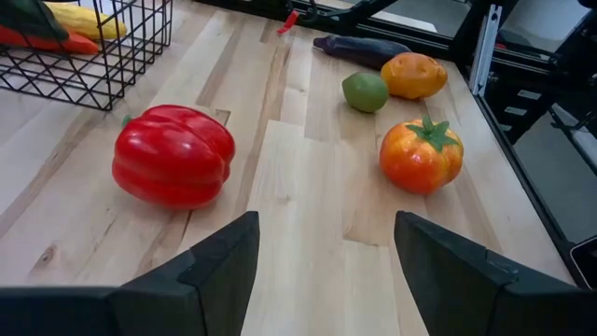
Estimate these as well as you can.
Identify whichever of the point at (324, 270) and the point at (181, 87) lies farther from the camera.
The more distant is the point at (181, 87).
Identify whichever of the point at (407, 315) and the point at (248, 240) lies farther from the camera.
The more distant is the point at (407, 315).
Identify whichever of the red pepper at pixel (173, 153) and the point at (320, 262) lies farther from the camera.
The more distant is the point at (320, 262).
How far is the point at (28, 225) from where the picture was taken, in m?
The depth is 0.222 m.
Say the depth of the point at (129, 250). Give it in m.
Estimated at 0.225 m.
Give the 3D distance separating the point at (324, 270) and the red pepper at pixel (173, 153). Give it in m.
About 0.147 m apart.
